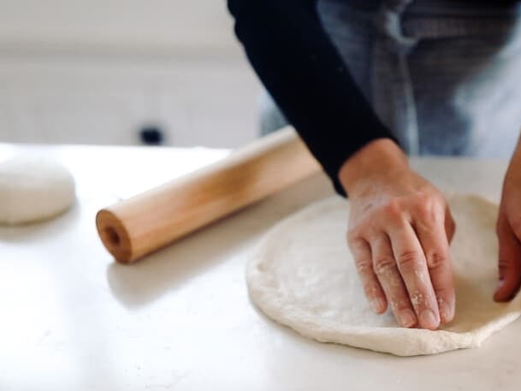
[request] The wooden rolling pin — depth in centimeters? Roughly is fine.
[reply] 104cm
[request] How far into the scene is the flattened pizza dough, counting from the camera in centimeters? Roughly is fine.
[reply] 95cm
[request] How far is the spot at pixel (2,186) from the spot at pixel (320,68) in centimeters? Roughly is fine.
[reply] 33cm
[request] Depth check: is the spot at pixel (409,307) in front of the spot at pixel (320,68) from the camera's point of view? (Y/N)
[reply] Y
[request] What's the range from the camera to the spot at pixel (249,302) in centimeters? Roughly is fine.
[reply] 94cm
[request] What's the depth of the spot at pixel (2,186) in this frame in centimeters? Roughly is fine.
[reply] 104cm
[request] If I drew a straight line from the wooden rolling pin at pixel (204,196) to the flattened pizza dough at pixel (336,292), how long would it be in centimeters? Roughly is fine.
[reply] 18cm
